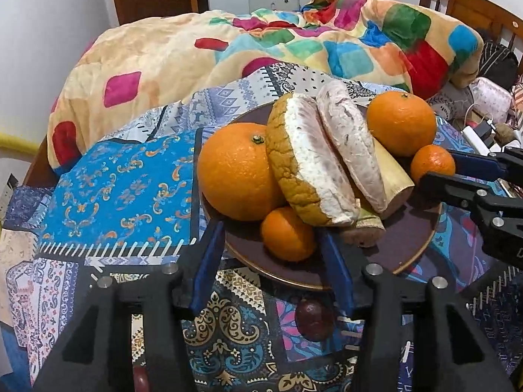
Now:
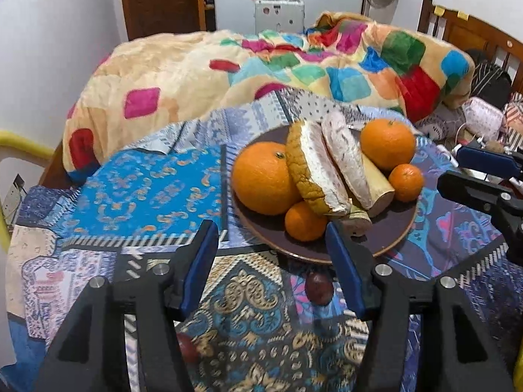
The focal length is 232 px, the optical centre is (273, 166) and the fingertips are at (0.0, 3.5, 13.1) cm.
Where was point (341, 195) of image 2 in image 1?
[345, 197]
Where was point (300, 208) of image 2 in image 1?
[283, 216]
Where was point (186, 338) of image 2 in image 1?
[145, 374]
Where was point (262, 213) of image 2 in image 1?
[233, 218]
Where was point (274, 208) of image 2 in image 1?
[248, 212]
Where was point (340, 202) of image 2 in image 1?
[343, 209]
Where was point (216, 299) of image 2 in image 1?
[184, 327]
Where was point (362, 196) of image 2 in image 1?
[374, 195]
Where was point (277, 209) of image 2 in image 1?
[252, 214]
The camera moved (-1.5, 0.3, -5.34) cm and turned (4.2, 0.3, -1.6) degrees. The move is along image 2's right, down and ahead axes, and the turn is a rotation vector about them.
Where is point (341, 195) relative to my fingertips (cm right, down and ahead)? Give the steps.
In image 1: (345, 197)
Lens distortion: small
Corrected for the turn = (345, 197) rotated by (-4.2, -0.3, 1.6) degrees = (343, 216)
Shift in y = 216 − 195 = 21 px
Pixels from centre = 216 − 166 = 50 px
Depth = (focal length × move down − pixels from centre × move ahead) / shift = (232 × 0.3 − 50 × (-5.34)) / 21 = (69.6 − (-267)) / 21 = 336.6 / 21 = 16.0 cm
Right of the camera ≈ 4.9 cm
Down from the camera ≈ 2.1 cm
Offset = (right, down, depth) − fingertips = (4.9, 2.1, 16.0) − (0.0, 3.5, 13.1) = (4.9, -1.4, 2.9) cm
If I closed now, would that point be between the fingertips? no
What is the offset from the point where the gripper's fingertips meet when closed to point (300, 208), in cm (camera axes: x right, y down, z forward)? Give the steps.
In image 1: (283, 216)
Lens distortion: small
Corrected for the turn = (283, 216) rotated by (-4.2, -0.3, 1.6) degrees = (280, 234)
Shift in y = 234 − 208 = 26 px
Pixels from centre = 234 − 166 = 68 px
Depth = (focal length × move down − pixels from centre × move ahead) / shift = (232 × 0.3 − 68 × (-5.34)) / 26 = (69.6 − (-363.12)) / 26 = 432.72 / 26 = 16.6 cm
Right of the camera = (x − centre x) × depth / focal length = (300 − 273) × 16.6 / 232 = 1.9 cm
Down from the camera = (y − centre y) × depth / focal length = (208 − 166) × 16.6 / 232 = 3.0 cm
Offset = (right, down, depth) − fingertips = (1.9, 3.0, 16.6) − (0.0, 3.5, 13.1) = (1.9, -0.5, 3.5) cm
If I closed now, would that point be between the fingertips? no
